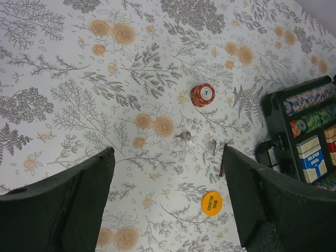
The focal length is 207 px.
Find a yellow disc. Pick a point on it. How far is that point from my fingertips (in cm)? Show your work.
Where the fingertips would meet: at (168, 153), depth ≈ 14.9 cm
Yellow disc: at (211, 203), depth ≈ 41.2 cm
Ahead = object depth − fingertip depth = 41.2 − 14.9 = 26.3 cm
Right of the fingertips ≈ 8.4 cm
Down from the fingertips ≈ 13.4 cm
Straight-line distance = √(ahead² + right² + down²) = √(26.3² + 8.4² + 13.4²) = 30.7 cm
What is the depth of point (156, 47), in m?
0.389
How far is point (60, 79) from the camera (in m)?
0.322
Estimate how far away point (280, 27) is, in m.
0.529
